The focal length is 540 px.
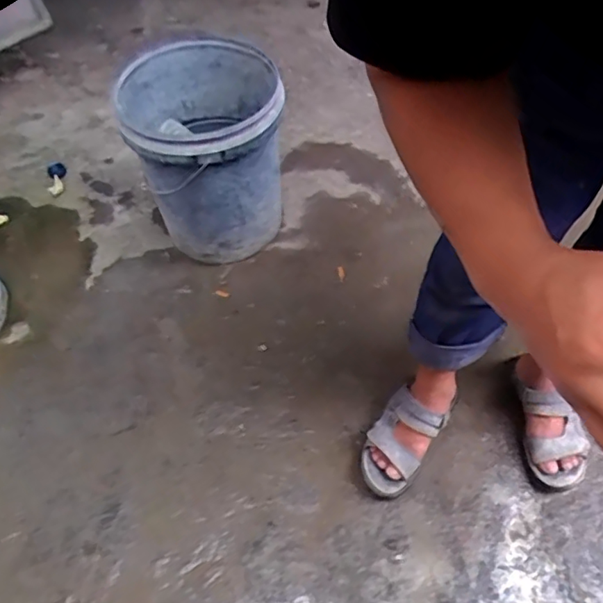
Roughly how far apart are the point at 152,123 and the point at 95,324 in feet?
1.47

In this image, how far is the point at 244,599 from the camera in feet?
2.81

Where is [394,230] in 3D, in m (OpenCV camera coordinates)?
(0.224, -0.171, 1.312)

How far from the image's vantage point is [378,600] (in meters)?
0.85

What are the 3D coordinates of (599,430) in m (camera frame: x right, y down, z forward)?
(0.161, 0.070, 0.293)

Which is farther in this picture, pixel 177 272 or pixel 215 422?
pixel 177 272

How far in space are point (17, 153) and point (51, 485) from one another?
0.96m

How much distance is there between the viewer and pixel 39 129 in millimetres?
1541

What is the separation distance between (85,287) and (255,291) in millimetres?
393

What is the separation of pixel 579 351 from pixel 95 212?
1292 millimetres

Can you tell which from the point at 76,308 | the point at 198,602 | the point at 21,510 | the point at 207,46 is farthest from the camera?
the point at 76,308

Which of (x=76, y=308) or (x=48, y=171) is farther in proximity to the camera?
(x=48, y=171)

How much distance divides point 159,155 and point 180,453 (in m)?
0.55

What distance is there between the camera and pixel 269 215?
118.6 cm

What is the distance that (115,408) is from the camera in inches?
41.09

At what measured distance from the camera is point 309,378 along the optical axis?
1.08 m

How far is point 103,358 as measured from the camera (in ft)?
3.64

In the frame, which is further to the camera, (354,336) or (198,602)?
(354,336)

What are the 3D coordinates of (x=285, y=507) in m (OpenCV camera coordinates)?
(-0.027, 0.353, 0.928)

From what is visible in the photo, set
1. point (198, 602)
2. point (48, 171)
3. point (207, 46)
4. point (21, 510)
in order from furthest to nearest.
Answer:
point (48, 171)
point (207, 46)
point (21, 510)
point (198, 602)

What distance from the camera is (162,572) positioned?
2.878 feet

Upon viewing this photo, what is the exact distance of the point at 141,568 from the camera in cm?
88.7

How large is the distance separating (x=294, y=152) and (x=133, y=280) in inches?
21.82
